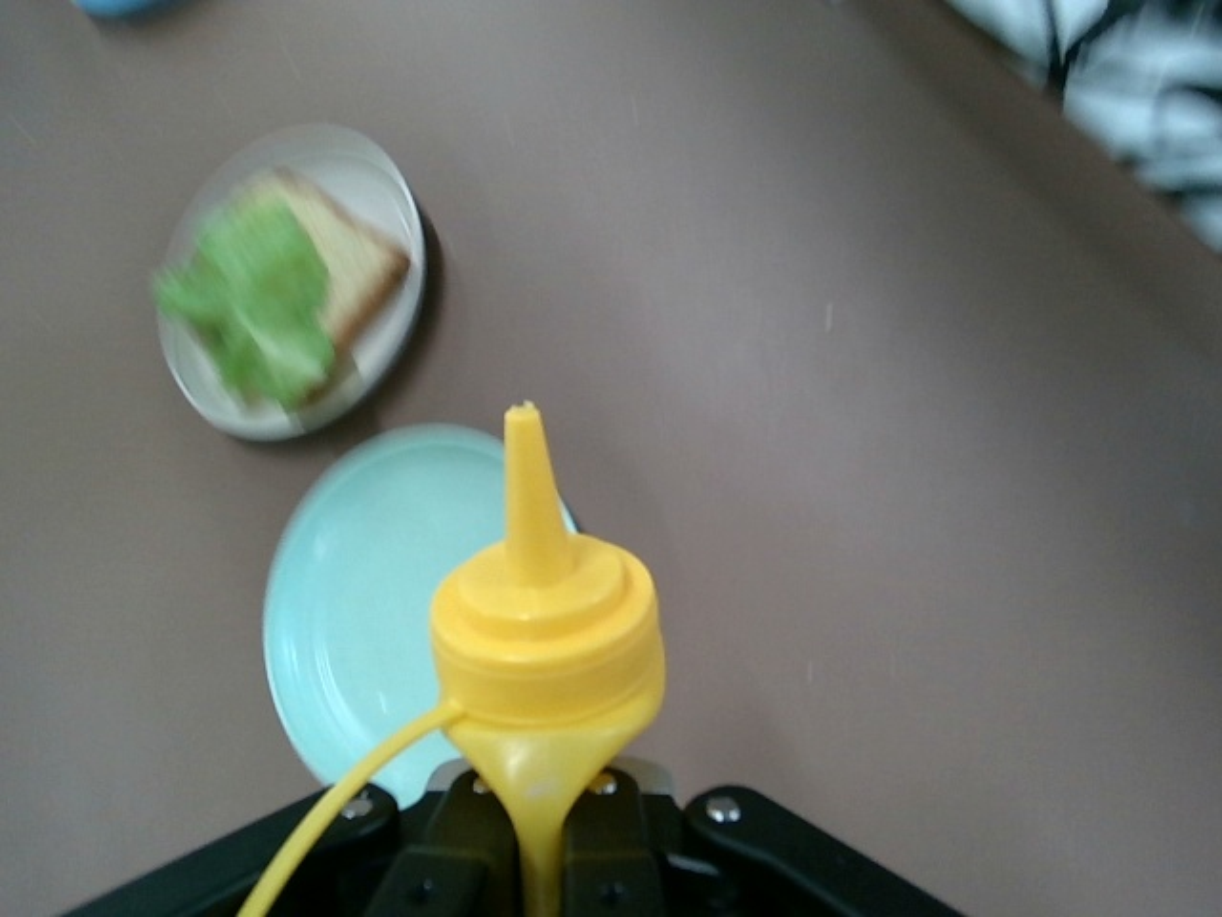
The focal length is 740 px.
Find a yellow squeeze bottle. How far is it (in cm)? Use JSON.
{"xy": [548, 660], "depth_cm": 10.6}
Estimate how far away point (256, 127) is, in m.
0.542
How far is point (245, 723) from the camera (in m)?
0.440
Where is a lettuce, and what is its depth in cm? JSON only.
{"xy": [249, 291], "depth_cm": 44.7}
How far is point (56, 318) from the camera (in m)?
0.571
